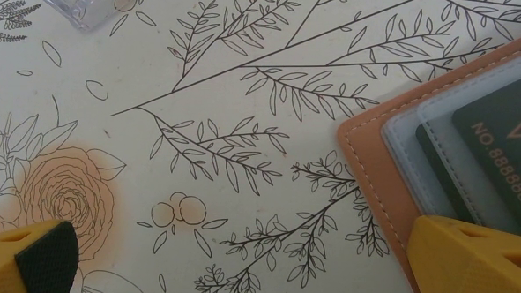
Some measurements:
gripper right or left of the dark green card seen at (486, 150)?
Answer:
Left.
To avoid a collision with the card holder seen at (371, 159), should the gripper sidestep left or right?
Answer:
Left.
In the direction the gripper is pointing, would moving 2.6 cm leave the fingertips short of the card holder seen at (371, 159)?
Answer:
No.
